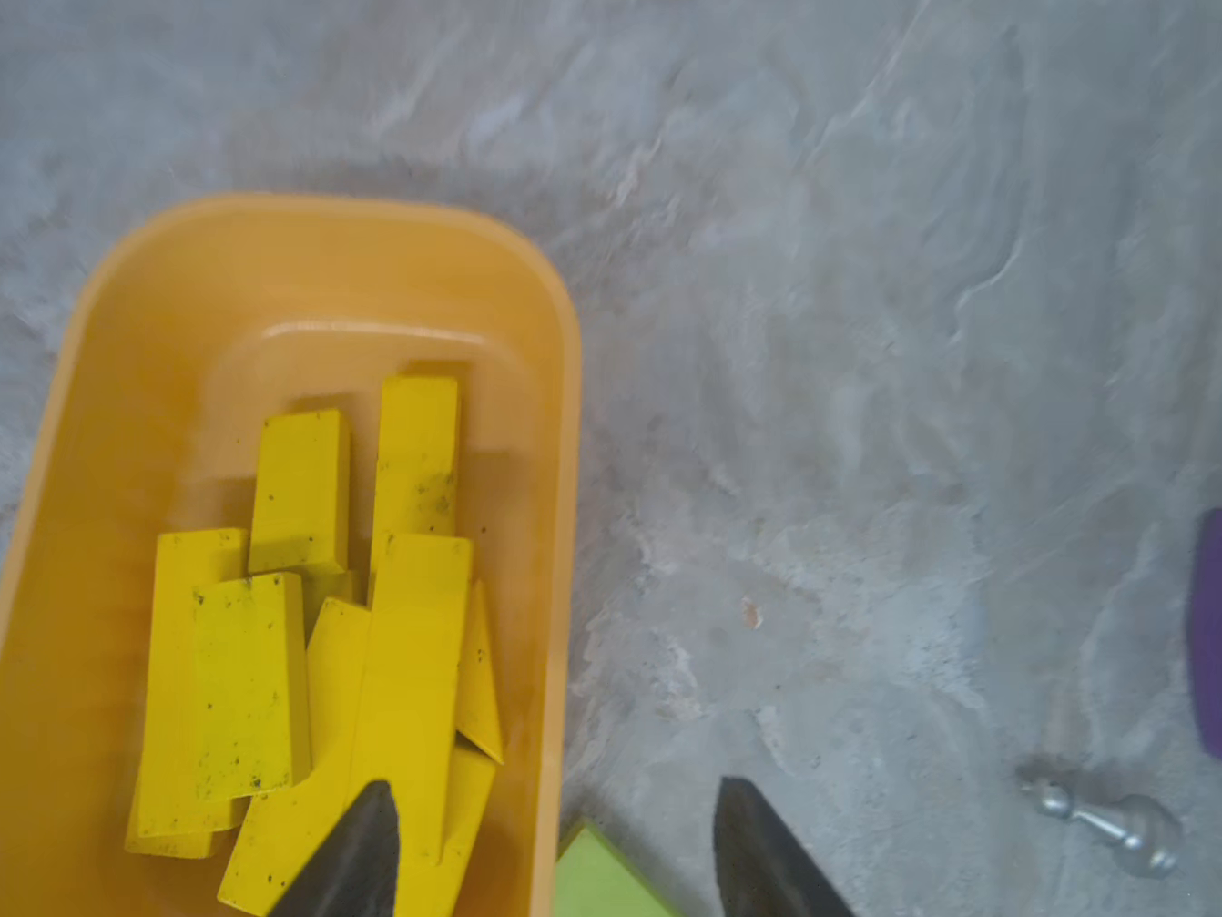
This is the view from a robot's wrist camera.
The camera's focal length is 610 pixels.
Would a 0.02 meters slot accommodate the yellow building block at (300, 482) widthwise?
No
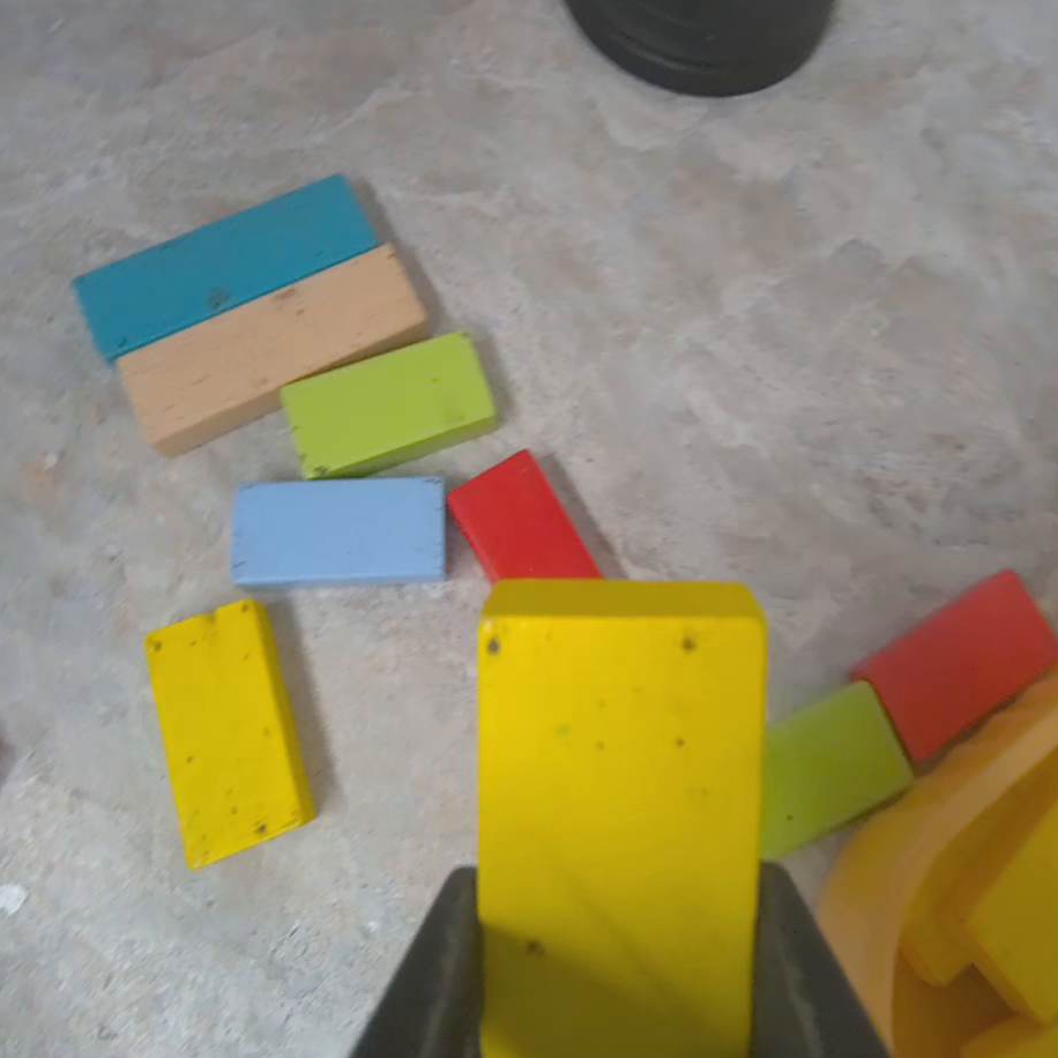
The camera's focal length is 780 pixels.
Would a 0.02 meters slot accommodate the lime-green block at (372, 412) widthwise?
No
